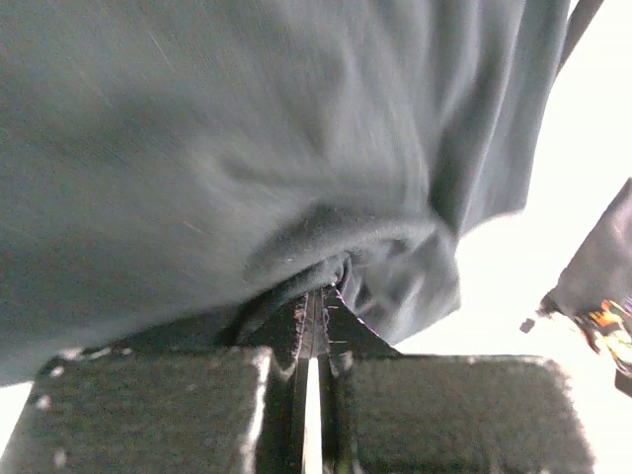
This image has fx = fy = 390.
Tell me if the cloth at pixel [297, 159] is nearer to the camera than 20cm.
yes
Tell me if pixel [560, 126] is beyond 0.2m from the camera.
yes
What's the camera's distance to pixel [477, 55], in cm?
16.2
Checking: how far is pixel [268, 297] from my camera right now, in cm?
12.9
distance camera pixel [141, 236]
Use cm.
9.7
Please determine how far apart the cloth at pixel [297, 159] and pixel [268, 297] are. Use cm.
4.6
